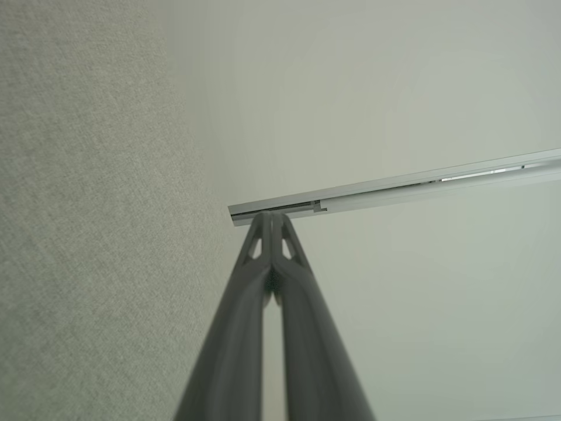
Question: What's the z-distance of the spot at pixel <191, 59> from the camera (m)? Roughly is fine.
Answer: 0.61 metres

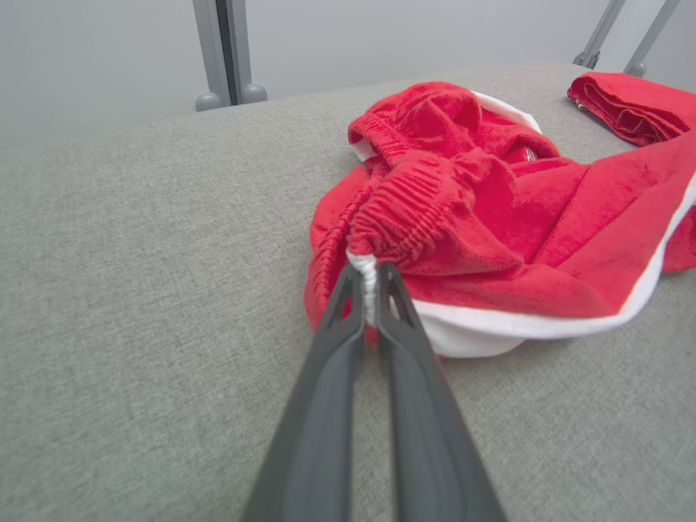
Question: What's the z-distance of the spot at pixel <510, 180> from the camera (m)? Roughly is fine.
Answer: 0.16 metres

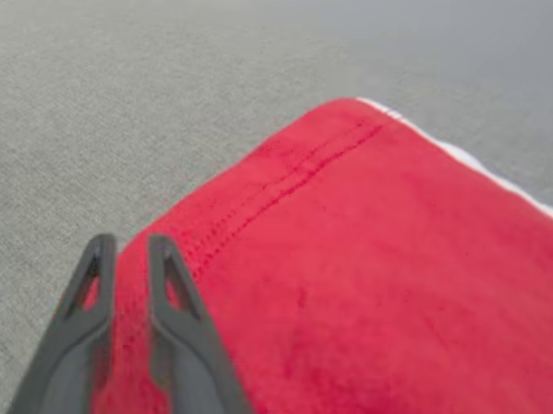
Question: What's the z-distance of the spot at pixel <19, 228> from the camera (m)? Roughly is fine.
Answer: 0.19 metres

